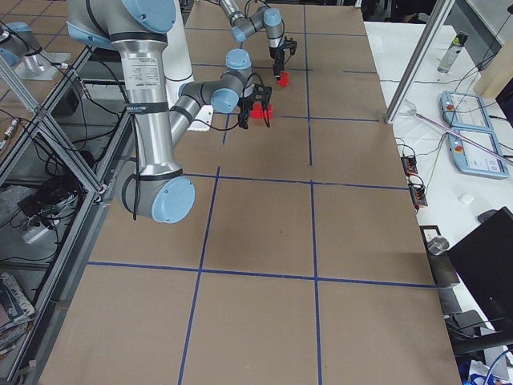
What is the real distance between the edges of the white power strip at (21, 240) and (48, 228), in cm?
17.0
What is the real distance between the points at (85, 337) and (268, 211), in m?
0.722
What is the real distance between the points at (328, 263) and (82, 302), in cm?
82.4
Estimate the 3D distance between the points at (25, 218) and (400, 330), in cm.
224.2
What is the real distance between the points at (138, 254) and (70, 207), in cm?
128.2
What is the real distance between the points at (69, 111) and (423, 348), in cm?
288.6
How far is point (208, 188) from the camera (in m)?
1.220
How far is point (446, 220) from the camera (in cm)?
125.7
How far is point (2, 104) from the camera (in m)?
1.563
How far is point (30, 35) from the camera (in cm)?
158.9
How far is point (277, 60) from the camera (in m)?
1.472
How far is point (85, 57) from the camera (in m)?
1.872
